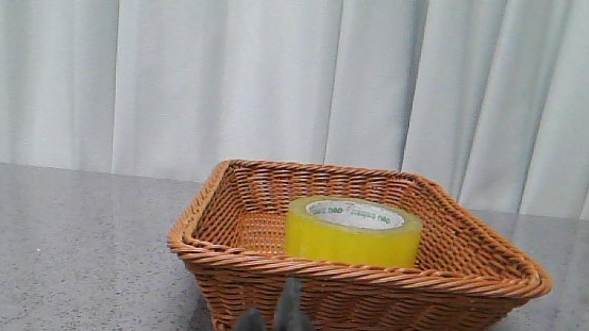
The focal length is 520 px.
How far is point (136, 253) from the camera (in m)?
0.48
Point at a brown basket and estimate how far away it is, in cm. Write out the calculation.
Location: (364, 304)
Edge pixels: (168, 240), (544, 269)
Size in the image = sqrt((544 - 168)^2 + (269 - 240)^2) = 377 px
True size: about 23.9 cm
Depth = focal length * true size / size in the image = 520 * 23.9 / 377 = 33.0 cm
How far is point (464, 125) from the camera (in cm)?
76.0
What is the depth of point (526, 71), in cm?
74.6
